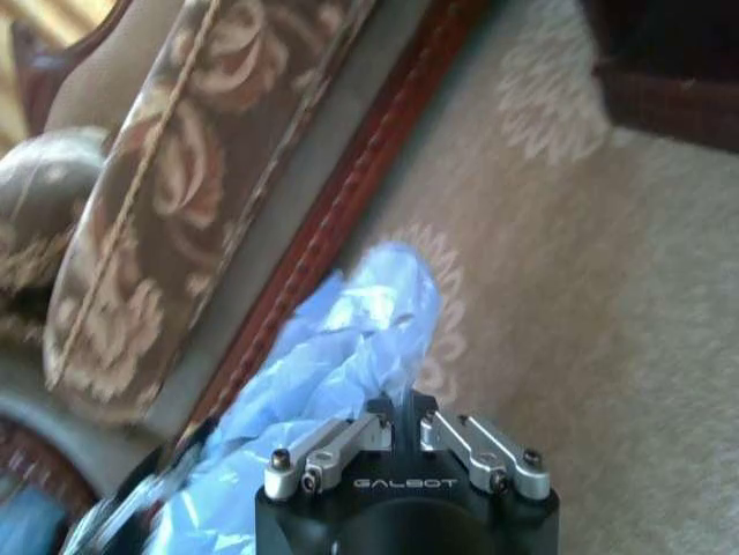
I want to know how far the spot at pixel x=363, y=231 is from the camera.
35.0 inches
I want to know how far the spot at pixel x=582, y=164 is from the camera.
20.2 inches
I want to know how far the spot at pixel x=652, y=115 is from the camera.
16.9 inches
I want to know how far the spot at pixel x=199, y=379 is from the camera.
30.9 inches
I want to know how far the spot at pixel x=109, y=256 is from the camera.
23.7 inches
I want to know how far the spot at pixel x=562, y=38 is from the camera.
25.2 inches
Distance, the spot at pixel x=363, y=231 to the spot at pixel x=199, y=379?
17.0 inches
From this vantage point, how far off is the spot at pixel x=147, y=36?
48.9 inches
